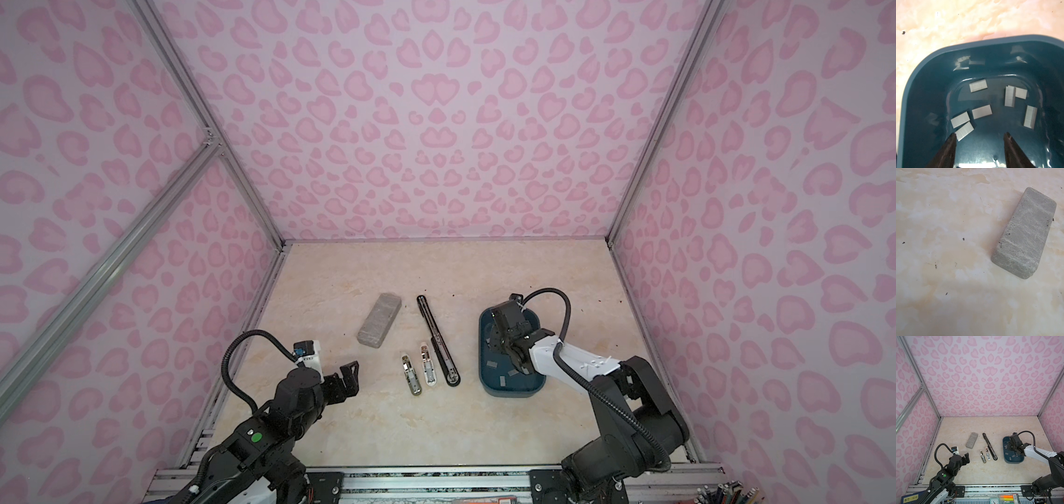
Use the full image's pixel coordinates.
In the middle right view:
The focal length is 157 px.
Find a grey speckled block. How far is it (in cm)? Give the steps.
Location: (1025, 234)
Edge pixels: (1007, 223), (1045, 242)
Apparent size = √((1045 - 1007)² + (242 - 223)²) = 42 px
True size ≈ 6.4 cm
Depth = focal length × true size / apparent size = 157 × 6.4 / 42 = 23.9 cm
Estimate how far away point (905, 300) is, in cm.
18.7
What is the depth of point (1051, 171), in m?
0.411
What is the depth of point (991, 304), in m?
0.213
